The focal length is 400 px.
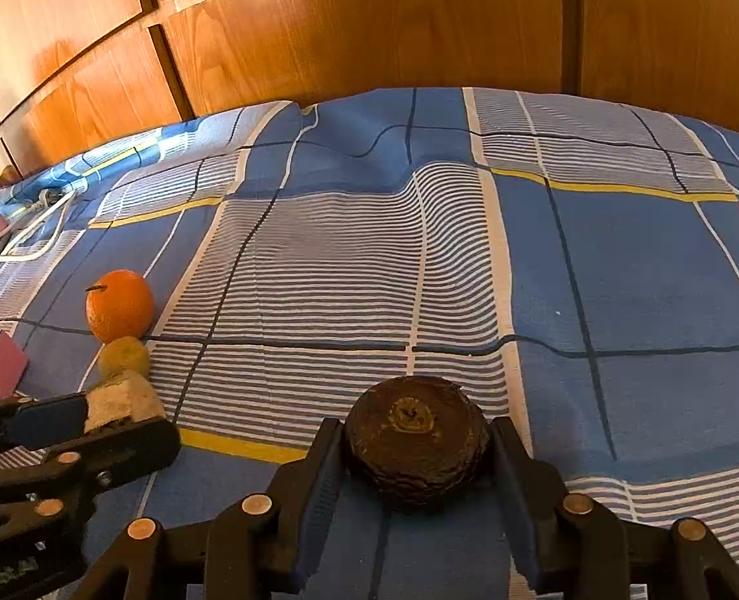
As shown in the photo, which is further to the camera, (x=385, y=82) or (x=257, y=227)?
(x=385, y=82)

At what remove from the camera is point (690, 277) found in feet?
0.459

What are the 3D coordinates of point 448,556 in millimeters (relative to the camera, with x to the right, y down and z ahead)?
(20, 72, 94)

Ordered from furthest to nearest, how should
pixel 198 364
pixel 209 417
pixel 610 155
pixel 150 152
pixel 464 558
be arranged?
pixel 150 152, pixel 610 155, pixel 198 364, pixel 209 417, pixel 464 558

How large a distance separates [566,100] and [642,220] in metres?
0.145

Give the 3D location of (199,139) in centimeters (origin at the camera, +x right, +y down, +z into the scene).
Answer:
(-16.9, -15.8, 34.5)

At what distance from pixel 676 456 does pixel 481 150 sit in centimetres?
20.0

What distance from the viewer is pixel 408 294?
0.533ft

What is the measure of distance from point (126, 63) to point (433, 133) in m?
0.369

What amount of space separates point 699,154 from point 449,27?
22.6cm

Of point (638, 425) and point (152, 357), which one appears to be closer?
point (638, 425)

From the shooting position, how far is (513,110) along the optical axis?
25.1cm

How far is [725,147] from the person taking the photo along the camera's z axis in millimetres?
199

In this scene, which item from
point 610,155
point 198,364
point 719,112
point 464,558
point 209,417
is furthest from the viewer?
point 719,112

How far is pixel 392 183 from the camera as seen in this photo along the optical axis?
21.5cm

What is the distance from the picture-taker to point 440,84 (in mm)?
321

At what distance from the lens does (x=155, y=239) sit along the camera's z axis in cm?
24.9

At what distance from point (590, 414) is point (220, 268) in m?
0.188

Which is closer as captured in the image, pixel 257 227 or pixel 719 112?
pixel 257 227

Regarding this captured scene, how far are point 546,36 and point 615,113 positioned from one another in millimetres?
98

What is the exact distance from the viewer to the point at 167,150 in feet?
1.255

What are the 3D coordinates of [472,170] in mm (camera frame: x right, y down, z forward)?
(52, -68, 196)

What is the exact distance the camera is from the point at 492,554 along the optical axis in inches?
3.59
